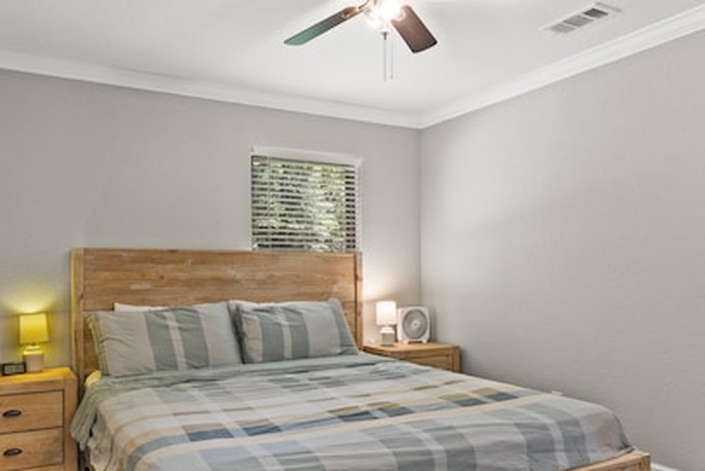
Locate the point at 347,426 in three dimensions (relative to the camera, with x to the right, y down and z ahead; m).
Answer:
(-0.02, 0.72, 2.21)

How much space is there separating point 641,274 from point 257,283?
2.37 metres

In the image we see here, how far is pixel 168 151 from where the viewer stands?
12.9 feet

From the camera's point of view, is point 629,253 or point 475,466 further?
point 629,253

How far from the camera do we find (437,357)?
4.47 meters

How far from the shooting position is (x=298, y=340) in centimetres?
364

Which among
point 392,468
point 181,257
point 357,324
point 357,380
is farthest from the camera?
point 357,324

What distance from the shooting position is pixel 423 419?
2.31 m

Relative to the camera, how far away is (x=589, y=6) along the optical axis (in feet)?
10.2

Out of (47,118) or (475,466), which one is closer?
(475,466)

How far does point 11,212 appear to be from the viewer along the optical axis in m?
3.34

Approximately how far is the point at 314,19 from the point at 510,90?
5.77ft

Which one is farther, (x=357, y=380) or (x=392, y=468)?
(x=357, y=380)

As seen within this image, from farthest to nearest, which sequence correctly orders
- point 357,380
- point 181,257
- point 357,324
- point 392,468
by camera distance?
point 357,324 > point 181,257 > point 357,380 > point 392,468

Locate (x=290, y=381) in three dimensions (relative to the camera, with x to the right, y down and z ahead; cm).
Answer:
(-33, 76, 302)

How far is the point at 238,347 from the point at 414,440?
1678 mm

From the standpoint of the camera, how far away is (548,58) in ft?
12.6

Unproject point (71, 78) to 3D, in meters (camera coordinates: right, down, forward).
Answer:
(-1.76, -0.98, 3.58)

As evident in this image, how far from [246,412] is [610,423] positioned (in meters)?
1.53

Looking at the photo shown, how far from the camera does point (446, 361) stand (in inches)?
178

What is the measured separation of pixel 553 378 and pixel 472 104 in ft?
6.76

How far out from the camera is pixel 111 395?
8.91 ft

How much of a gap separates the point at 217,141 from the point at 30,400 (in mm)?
2083
